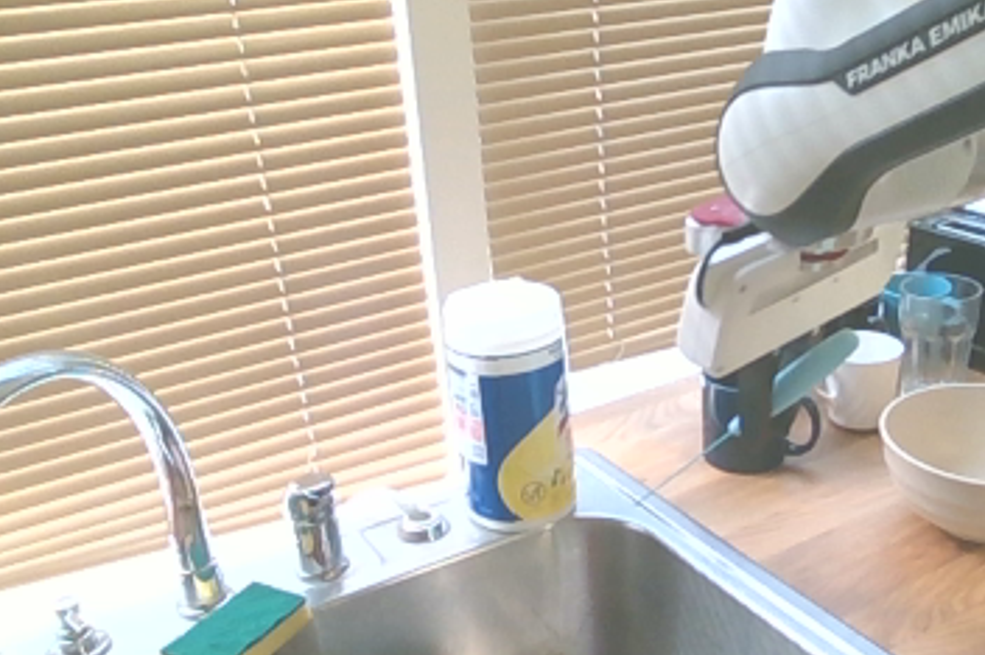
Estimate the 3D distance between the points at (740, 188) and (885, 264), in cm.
26.3
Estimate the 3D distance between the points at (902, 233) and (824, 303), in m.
0.08
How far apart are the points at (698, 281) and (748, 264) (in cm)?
3.3
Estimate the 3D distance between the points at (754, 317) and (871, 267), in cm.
12.8
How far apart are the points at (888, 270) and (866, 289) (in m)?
0.03
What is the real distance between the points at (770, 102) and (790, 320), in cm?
22.3
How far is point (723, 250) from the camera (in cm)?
68.5
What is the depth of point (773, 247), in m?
0.70
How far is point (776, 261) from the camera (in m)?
0.70
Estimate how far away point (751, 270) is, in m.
0.69
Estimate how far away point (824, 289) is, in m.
0.76
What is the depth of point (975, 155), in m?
0.58
